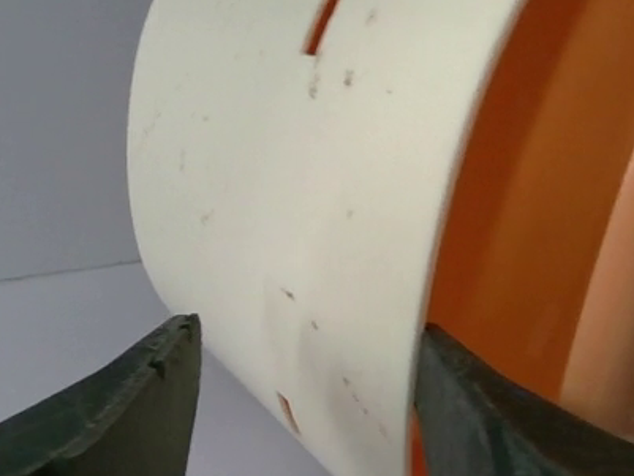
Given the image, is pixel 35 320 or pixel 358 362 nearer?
pixel 358 362

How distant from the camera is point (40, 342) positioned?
349 mm

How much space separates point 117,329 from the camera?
0.370 metres

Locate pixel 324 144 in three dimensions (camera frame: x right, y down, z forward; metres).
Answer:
(0.002, -0.020, 0.148)

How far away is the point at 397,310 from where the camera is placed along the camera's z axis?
0.428 ft

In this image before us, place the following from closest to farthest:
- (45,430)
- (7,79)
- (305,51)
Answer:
(45,430), (305,51), (7,79)

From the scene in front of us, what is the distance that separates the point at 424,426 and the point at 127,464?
0.062m

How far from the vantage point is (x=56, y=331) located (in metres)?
0.359

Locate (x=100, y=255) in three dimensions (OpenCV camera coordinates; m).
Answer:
(-0.129, 0.011, 0.408)

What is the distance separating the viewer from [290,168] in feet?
0.518

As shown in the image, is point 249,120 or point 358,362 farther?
point 249,120

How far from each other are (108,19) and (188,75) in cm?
17.6

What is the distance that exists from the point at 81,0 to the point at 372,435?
0.276 m

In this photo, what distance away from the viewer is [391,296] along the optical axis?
0.132 m

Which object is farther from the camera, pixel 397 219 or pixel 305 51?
pixel 305 51

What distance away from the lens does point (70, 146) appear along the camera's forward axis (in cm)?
36.6

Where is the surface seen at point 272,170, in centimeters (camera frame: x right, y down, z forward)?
(-1.1, -1.6, 16.3)

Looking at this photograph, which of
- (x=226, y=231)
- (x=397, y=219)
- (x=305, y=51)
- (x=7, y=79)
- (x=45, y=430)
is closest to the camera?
(x=45, y=430)

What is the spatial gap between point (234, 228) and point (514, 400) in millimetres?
102

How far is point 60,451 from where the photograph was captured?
0.076 meters

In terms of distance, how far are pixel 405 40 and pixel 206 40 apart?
0.078m

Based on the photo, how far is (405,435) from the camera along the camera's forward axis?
138mm
